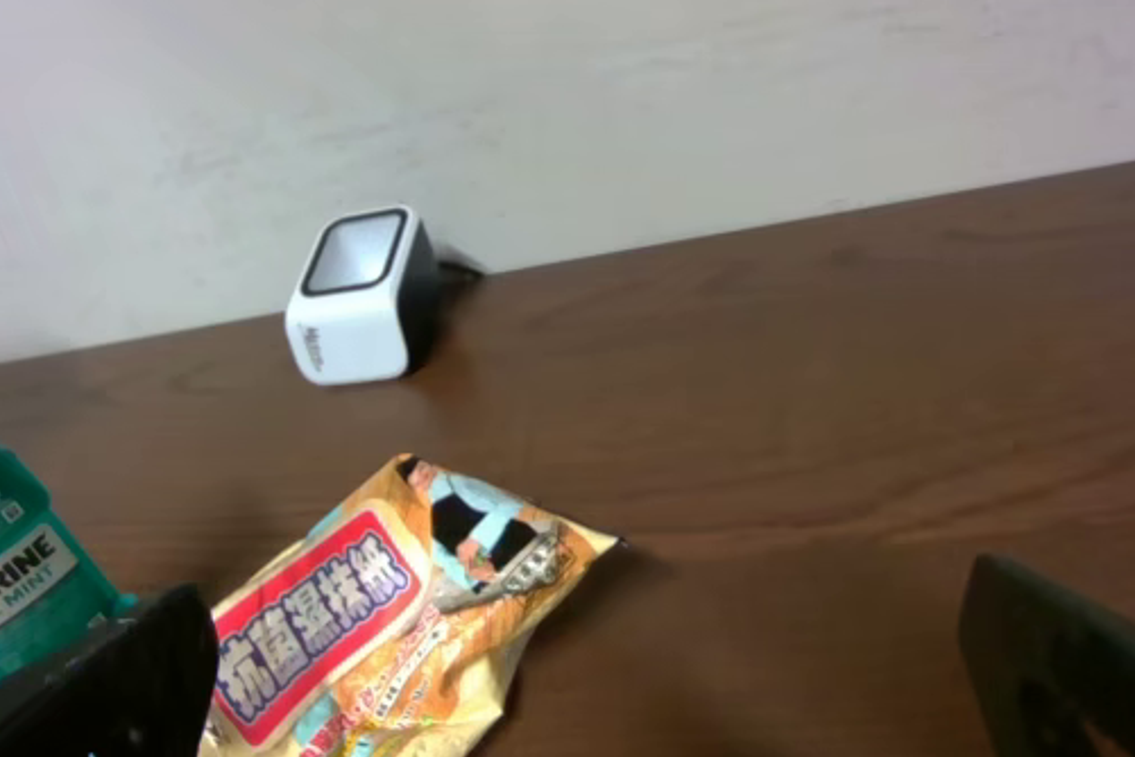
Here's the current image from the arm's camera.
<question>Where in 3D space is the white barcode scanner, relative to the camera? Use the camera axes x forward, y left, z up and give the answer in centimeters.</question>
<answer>50.3, 13.9, 5.5</answer>
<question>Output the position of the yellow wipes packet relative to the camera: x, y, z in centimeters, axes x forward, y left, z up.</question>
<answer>26.4, 7.1, -9.4</answer>
